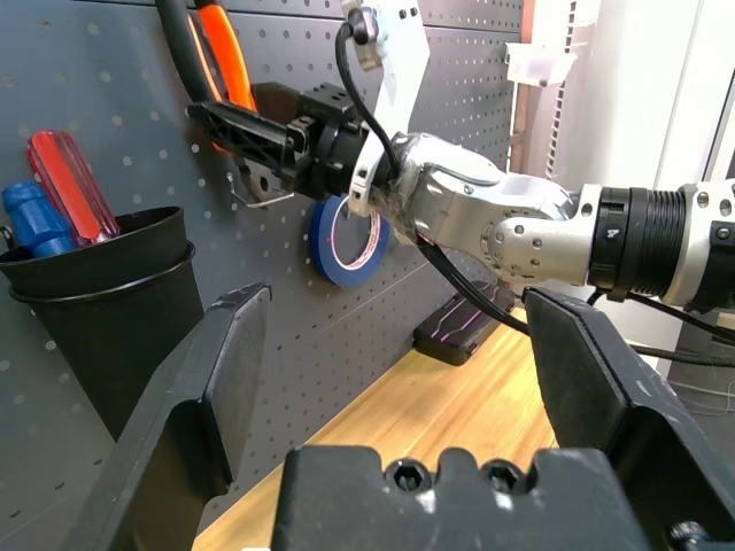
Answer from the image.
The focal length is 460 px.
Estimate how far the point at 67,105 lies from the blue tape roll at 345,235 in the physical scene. I get 267 mm.
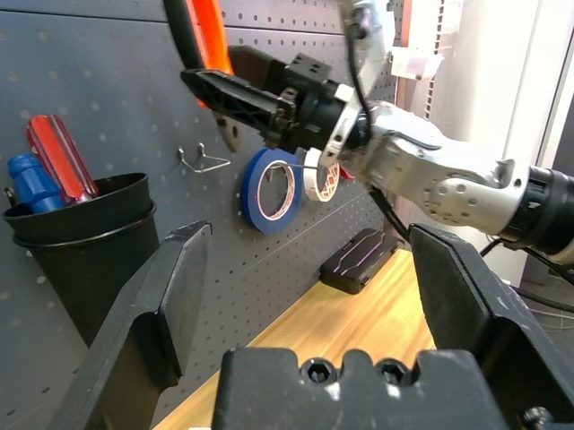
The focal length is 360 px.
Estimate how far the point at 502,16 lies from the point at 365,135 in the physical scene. I get 783 mm.
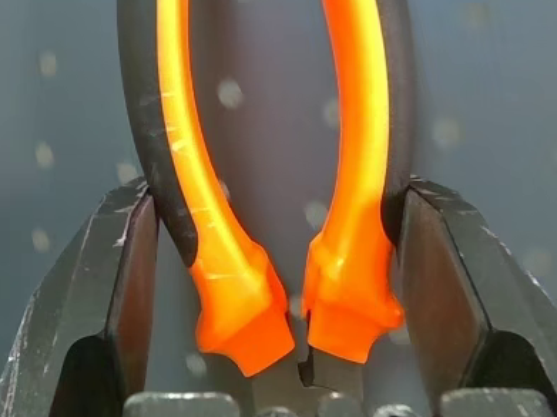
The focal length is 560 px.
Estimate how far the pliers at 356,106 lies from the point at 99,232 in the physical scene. I get 57 mm.
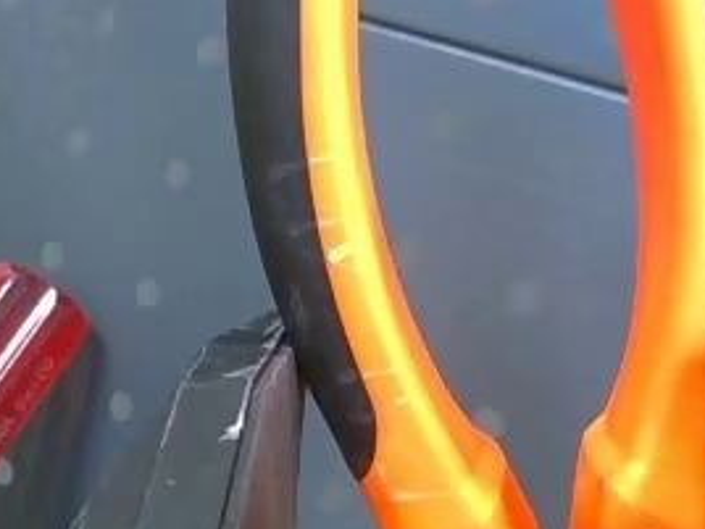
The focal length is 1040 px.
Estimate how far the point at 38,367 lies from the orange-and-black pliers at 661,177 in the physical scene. I get 130 mm.
